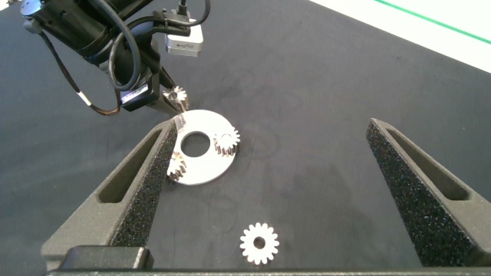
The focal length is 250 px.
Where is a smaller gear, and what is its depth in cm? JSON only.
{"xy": [176, 169], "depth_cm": 37.0}
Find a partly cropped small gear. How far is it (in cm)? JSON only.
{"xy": [259, 244], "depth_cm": 34.3}
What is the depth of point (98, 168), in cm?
40.2
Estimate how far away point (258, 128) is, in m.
0.44
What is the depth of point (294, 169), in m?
0.41
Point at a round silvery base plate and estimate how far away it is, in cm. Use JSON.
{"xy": [203, 122], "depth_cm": 43.5}
